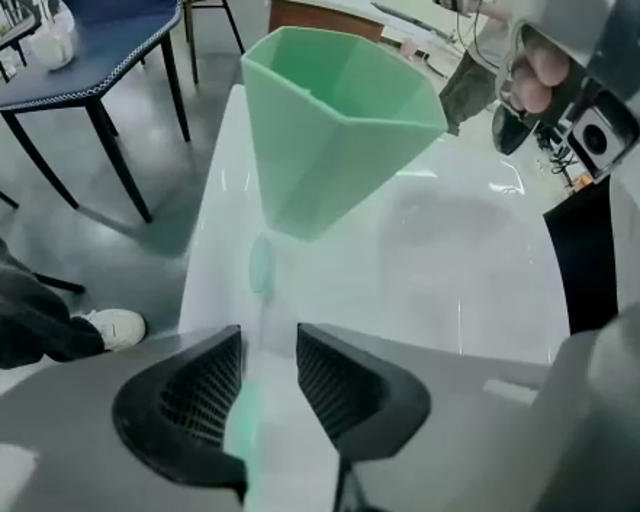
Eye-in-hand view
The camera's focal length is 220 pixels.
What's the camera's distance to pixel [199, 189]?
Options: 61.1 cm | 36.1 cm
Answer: 61.1 cm
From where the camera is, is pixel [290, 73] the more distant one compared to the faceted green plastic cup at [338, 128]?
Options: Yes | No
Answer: Yes
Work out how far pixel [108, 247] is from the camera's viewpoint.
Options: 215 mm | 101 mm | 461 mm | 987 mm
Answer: 461 mm
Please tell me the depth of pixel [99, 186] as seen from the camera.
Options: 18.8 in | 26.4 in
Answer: 18.8 in
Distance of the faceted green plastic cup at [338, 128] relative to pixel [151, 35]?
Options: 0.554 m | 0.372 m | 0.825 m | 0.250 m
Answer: 0.554 m
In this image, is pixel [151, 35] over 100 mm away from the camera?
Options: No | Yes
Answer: Yes
